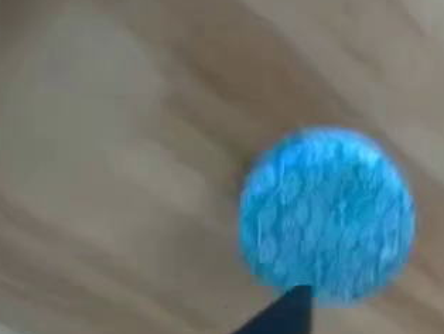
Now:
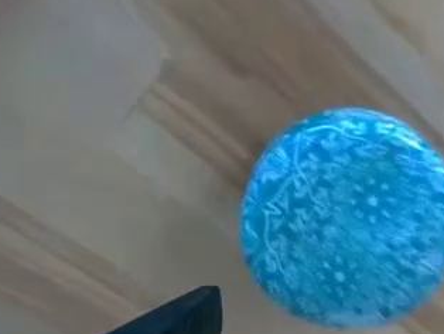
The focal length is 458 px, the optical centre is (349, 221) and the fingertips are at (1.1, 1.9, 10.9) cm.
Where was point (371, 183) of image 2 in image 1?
[341, 193]
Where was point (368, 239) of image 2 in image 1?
[339, 237]
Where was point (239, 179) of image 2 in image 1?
[229, 186]
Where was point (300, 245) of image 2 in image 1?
[286, 243]
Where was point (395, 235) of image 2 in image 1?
[360, 232]
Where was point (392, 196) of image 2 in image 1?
[357, 202]
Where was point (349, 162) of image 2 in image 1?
[323, 176]
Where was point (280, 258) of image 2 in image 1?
[270, 254]
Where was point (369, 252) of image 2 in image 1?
[341, 246]
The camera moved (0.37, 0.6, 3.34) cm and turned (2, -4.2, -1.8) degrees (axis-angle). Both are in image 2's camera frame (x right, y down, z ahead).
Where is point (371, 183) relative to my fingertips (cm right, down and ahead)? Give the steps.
In image 1: (341, 193)
Lens distortion: small
With the camera's turn undone = (341, 193) rotated by (-2, 4.2, 1.8) degrees = (375, 209)
Shift in y = 209 - 183 = 26 px
Pixels from centre = 209 - 221 = -12 px
Depth = (focal length × move down - pixels from centre × move ahead) / shift = (458 × 0.6 - (-12) × 3.34) / 26 = (274.8 - (-40.08)) / 26 = 314.88 / 26 = 12.1 cm
Right of the camera = (x - centre x) × depth / focal length = (371 - 349) × 12.1 / 458 = 0.6 cm
Down from the camera = (y - centre y) × depth / focal length = (183 - 221) × 12.1 / 458 = -1.0 cm
Offset = (right, down, depth) - fingertips = (0.6, -1.0, 12.1) - (1.1, 1.9, 10.9) = (-0.5, -2.9, 1.2) cm
Between the fingers? no
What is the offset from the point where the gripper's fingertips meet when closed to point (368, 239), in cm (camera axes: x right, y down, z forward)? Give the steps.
In image 1: (339, 237)
Lens distortion: small
With the camera's turn undone = (339, 237) rotated by (-2, 4.2, 1.8) degrees = (372, 253)
Shift in y = 253 - 239 = 14 px
Pixels from centre = 253 - 221 = 32 px
Depth = (focal length × move down - pixels from centre × move ahead) / shift = (458 × 0.6 - 32 × 3.34) / 14 = (274.8 - 106.88) / 14 = 167.92 / 14 = 12.0 cm
Right of the camera = (x - centre x) × depth / focal length = (368 - 349) × 12.0 / 458 = 0.5 cm
Down from the camera = (y - centre y) × depth / focal length = (239 - 221) × 12.0 / 458 = 0.5 cm
Offset = (right, down, depth) - fingertips = (0.5, 0.5, 12.0) - (1.1, 1.9, 10.9) = (-0.6, -1.4, 1.1) cm
Between the fingers? maybe
